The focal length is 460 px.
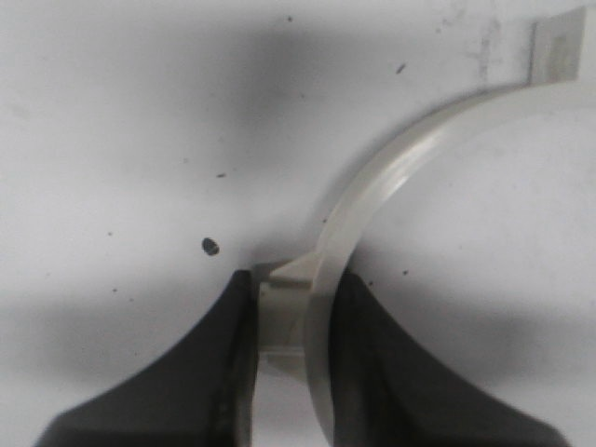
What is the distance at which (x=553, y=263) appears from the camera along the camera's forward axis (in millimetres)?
129

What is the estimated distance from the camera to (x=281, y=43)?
114 mm

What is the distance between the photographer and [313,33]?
0.11 meters

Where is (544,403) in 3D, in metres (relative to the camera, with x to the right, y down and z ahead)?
(0.073, 0.060, 0.138)

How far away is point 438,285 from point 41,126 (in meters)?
0.11

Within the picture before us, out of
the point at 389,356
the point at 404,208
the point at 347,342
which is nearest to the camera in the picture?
the point at 389,356

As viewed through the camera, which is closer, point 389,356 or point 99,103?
point 389,356

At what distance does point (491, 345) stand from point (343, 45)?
94 mm

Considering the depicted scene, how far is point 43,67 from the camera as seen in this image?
4.43 inches

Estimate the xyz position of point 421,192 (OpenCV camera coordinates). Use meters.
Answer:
(0.033, -0.003, 0.123)

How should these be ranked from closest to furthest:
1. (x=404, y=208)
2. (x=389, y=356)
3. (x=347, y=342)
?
1. (x=389, y=356)
2. (x=347, y=342)
3. (x=404, y=208)

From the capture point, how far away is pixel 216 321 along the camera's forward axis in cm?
9.4

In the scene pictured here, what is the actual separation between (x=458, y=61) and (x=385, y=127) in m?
0.02

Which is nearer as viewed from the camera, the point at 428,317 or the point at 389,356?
the point at 389,356

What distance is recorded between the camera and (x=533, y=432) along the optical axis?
62 mm

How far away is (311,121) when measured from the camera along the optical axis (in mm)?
118

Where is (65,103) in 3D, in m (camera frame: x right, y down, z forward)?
(-0.058, -0.025, 0.114)

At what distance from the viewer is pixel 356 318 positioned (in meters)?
0.10

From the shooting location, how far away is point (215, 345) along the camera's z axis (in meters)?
0.08

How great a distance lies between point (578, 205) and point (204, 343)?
0.346ft

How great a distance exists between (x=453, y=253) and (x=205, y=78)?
0.08 metres

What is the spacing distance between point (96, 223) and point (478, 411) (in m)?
0.10
